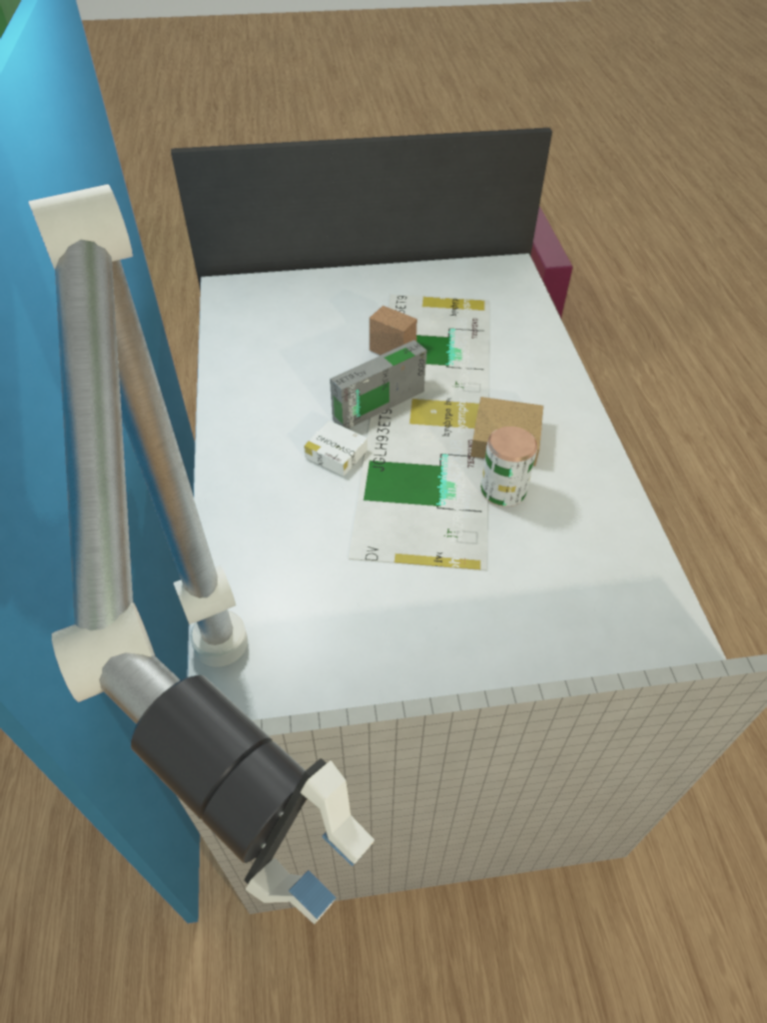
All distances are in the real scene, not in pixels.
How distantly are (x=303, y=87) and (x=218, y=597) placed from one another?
3817 millimetres

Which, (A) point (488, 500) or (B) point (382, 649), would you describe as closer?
(B) point (382, 649)

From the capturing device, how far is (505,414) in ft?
4.054

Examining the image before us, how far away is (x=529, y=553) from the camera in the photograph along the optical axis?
3.616 ft

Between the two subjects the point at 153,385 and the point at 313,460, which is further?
the point at 313,460

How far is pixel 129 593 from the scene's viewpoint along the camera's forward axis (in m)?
0.557

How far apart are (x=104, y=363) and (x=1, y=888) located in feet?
4.287

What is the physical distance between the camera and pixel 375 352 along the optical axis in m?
1.399

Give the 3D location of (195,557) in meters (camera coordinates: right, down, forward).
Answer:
(-0.213, 0.053, 0.830)

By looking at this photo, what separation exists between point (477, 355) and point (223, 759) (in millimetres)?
1065

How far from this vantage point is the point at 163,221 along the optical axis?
3003 mm

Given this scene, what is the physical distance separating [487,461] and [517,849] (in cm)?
70.4

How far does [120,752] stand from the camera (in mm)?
998

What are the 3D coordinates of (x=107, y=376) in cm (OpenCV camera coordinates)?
(-21.0, -10.3, 55.9)

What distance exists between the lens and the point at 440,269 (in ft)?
5.220

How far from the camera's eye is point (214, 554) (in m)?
1.097

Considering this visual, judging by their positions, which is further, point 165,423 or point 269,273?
point 269,273
